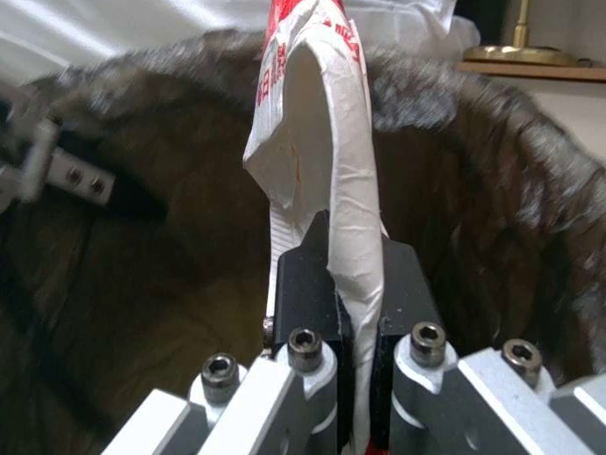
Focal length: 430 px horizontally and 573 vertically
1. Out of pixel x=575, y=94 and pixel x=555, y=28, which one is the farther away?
pixel x=555, y=28
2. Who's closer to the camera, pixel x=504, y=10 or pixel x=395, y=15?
pixel x=395, y=15
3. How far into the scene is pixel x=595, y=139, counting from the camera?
71.7 centimetres
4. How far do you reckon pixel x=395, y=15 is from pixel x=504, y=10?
33.8 centimetres
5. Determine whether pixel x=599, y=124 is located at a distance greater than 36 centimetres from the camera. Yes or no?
yes
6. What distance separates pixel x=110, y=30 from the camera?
64.3 centimetres
